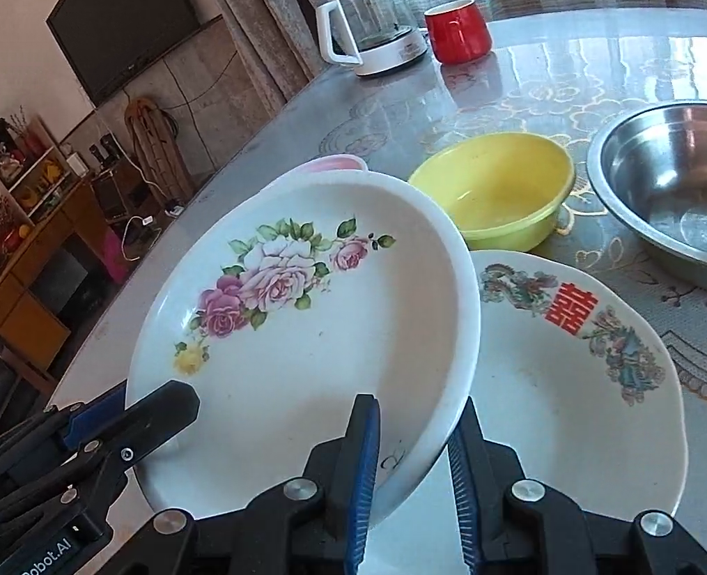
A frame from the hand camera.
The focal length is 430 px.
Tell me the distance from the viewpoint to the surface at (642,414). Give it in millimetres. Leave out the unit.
120
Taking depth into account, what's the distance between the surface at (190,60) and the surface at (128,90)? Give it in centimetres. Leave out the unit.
47.4
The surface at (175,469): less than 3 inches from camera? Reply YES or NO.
NO
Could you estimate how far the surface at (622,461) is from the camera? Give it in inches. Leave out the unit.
4.6
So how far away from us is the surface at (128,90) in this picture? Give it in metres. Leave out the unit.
1.647
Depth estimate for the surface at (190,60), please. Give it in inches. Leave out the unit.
55.8
